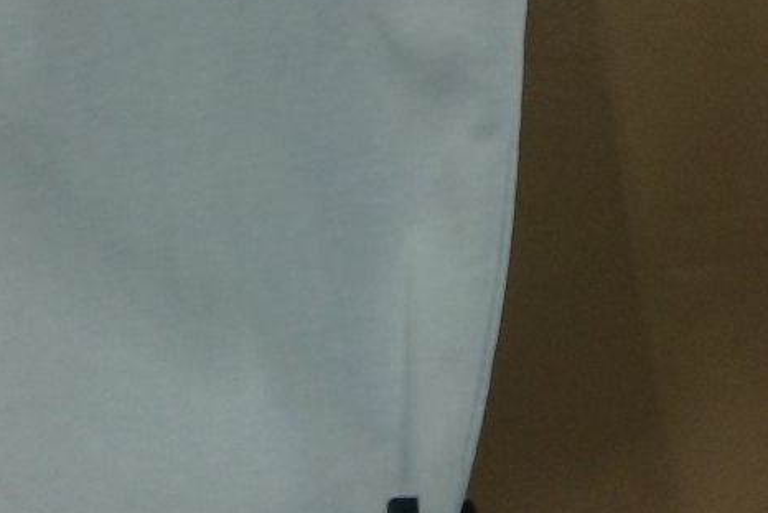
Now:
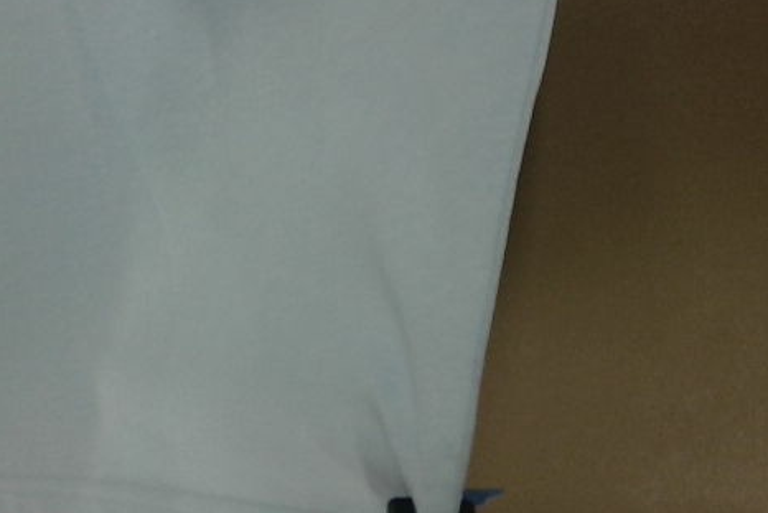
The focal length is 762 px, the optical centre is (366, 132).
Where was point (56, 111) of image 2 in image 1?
out of view
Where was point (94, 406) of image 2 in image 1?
out of view
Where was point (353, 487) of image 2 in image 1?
out of view
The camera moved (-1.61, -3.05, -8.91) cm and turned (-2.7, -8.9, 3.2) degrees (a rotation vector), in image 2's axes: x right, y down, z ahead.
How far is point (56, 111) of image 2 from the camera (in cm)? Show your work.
Match in image 1: out of view, so can't triangulate
Depth ≈ 28.1 cm
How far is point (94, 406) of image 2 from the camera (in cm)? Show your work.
Match in image 1: out of view, so can't triangulate
Depth ≈ 28.3 cm
